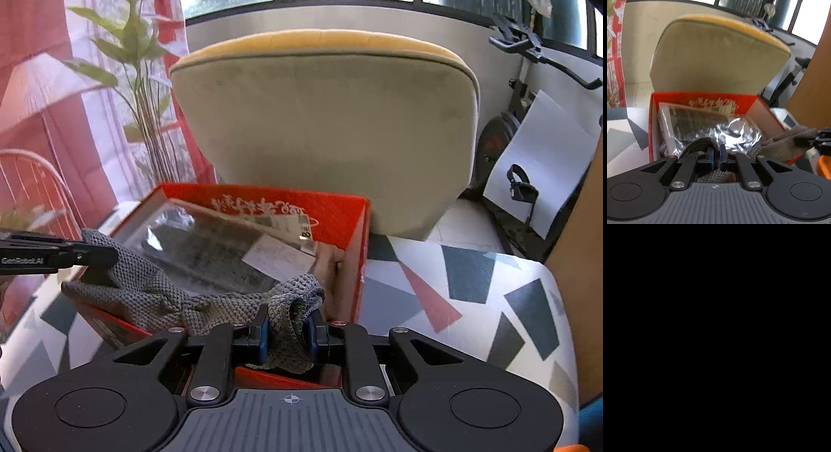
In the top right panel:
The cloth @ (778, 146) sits 21.3 cm from the camera.
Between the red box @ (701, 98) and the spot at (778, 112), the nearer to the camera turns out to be the red box @ (701, 98).
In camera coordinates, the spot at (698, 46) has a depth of 27.0 cm.
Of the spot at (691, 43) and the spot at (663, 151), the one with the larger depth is the spot at (691, 43).
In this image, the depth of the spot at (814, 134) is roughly 19.3 cm.
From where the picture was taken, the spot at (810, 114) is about 56.6 cm away.
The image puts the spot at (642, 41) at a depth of 108.1 cm.
